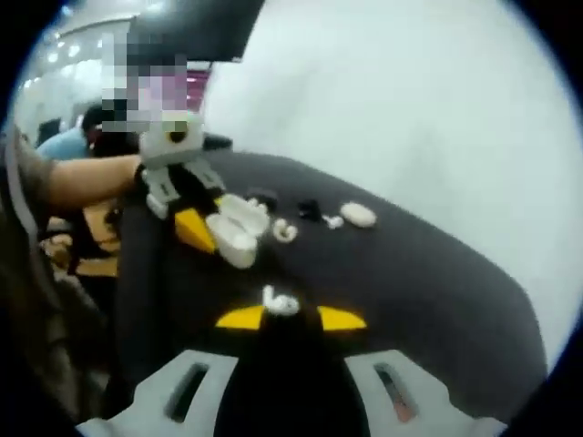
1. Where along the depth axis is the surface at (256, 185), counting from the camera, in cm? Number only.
39.3
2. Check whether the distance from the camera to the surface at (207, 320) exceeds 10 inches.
No.
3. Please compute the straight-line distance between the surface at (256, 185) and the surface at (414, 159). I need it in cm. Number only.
49.9
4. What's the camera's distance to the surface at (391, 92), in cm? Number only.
50.9
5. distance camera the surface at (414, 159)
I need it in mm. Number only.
514
